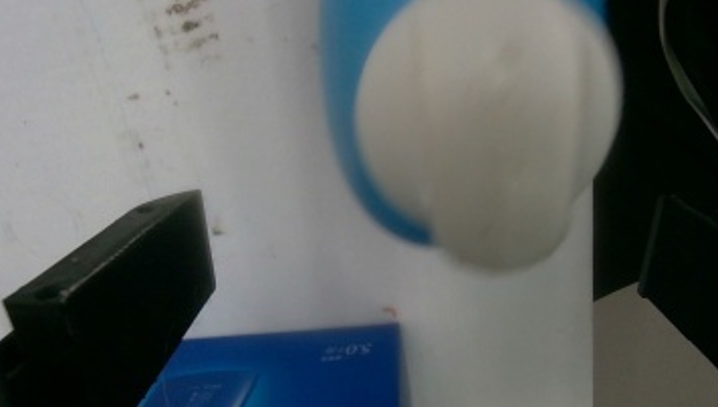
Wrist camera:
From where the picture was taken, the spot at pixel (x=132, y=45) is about 27.4 centimetres away.
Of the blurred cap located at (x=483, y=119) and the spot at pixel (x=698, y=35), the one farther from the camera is the spot at pixel (x=698, y=35).
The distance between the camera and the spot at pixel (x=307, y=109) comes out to 27.7 centimetres.
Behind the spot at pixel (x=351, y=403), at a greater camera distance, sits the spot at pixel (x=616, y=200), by 12.5 centimetres.
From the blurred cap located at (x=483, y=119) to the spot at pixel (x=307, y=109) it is 24.9 centimetres.
